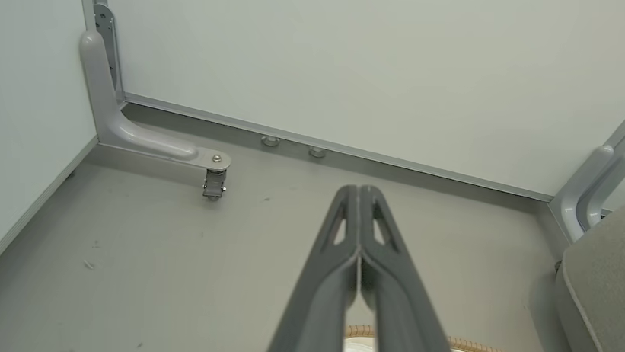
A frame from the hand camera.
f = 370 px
Operator: How far does the camera sit from the spot at pixel [446, 79]? Tell me briefly.
Robot: Maybe 69.0 centimetres.
Operator: closest to cam between the spot at pixel [41, 159] and the spot at pixel [344, 73]? Answer in a sentence.
Robot: The closer one is the spot at pixel [41, 159].
Operator: How far from the spot at pixel [562, 40] is the spot at pixel [527, 75]? Tell me briefly.
Robot: Just about 7.8 centimetres.
Operator: I need to know which is nearer the camera, the spot at pixel [224, 350] or the spot at pixel [562, 40]. Answer in a sentence.
Robot: The spot at pixel [224, 350] is nearer the lens.
Operator: Depth reading at the spot at pixel [527, 75]? Tell me briefly.
Robot: Roughly 66.4 centimetres from the viewpoint.
Operator: Estimate the distance from the camera to the spot at pixel [596, 81]. Tell me briefly.
Robot: Roughly 65.1 centimetres.
